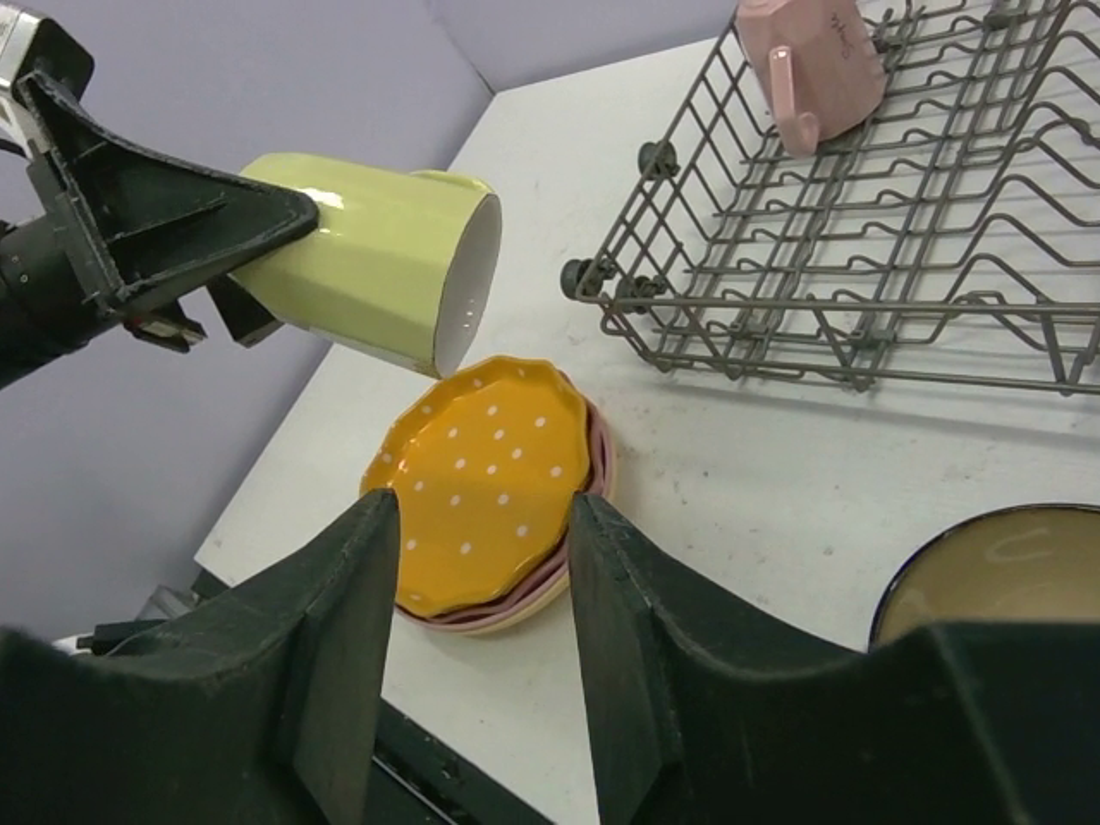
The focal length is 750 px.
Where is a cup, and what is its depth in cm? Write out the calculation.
Pixel: (377, 282)
Edge pixels: (353, 347), (376, 168)
Size in the image = √((376 - 353)² + (347 - 168)²) = 180 px
Real size ≈ 7.5 cm
Depth = focal length × real size / size in the image = 750 × 7.5 / 180 = 31.2 cm
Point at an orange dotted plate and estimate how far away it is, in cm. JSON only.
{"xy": [483, 463], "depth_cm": 52.8}
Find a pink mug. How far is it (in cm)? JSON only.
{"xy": [808, 43], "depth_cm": 51.0}
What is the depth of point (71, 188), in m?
0.284
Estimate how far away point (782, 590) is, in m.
0.404
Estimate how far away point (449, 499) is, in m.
0.528
